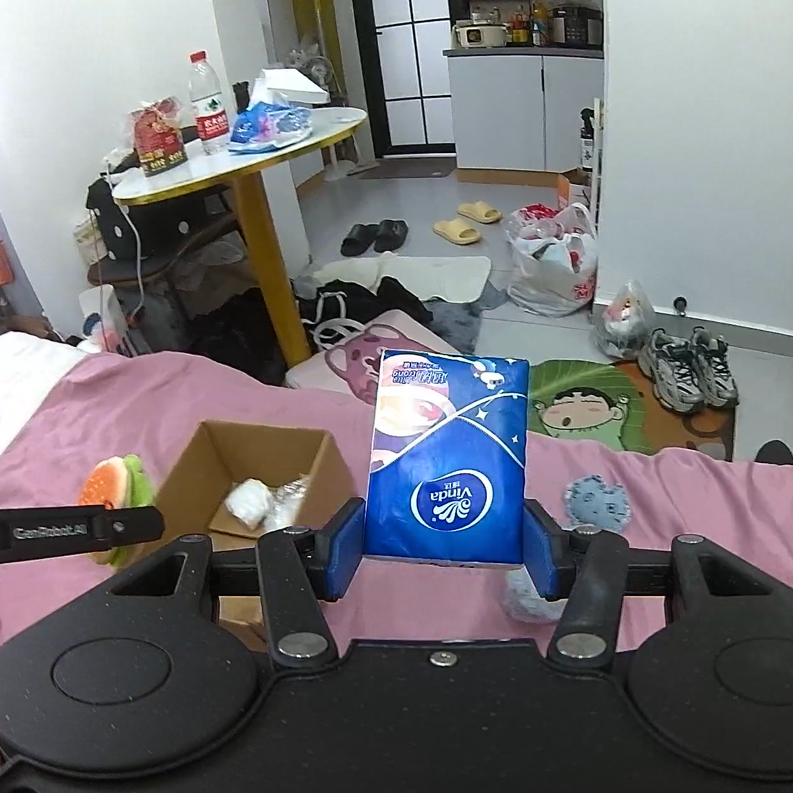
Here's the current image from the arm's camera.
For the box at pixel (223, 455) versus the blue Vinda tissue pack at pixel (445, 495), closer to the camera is the blue Vinda tissue pack.
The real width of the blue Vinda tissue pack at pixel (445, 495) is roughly 45 millimetres.
